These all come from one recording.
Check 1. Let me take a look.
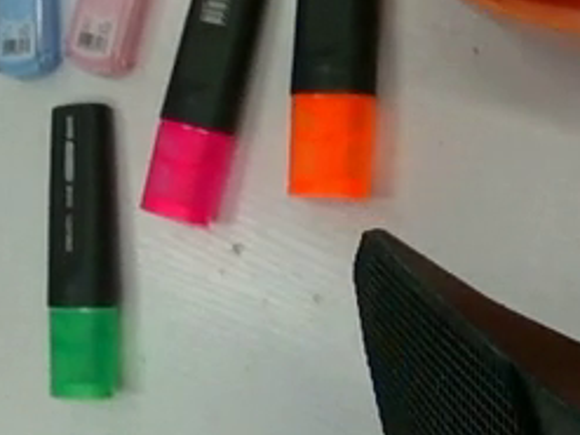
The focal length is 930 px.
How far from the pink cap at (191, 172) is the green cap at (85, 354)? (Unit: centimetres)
Roughly 7.6 centimeters in a straight line.
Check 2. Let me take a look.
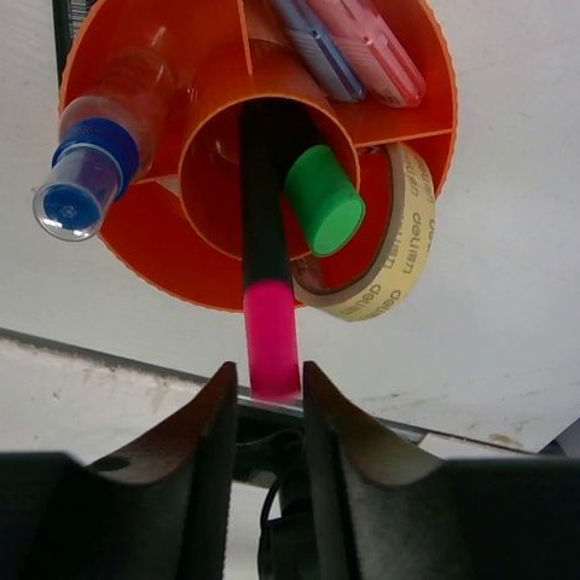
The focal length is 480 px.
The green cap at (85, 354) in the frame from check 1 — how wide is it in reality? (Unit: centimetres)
My estimate is 2.4 centimeters.
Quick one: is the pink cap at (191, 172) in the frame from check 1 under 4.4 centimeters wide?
yes
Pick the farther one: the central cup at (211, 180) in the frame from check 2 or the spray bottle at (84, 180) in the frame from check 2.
That's the central cup.
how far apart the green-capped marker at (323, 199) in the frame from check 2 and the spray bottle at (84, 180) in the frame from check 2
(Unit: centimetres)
About 7.8 centimeters apart.
